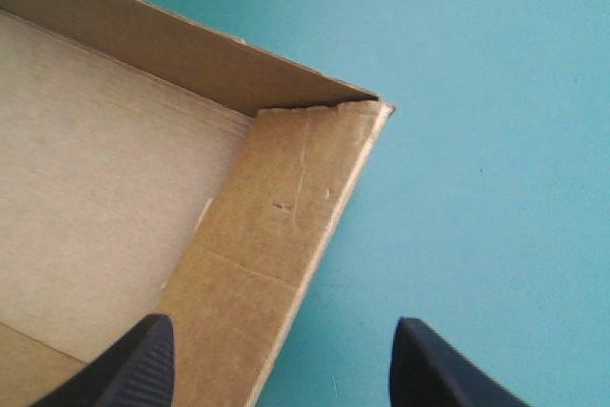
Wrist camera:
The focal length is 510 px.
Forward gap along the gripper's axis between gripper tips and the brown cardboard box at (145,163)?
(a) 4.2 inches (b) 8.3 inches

b

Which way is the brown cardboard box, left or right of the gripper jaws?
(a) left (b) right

a

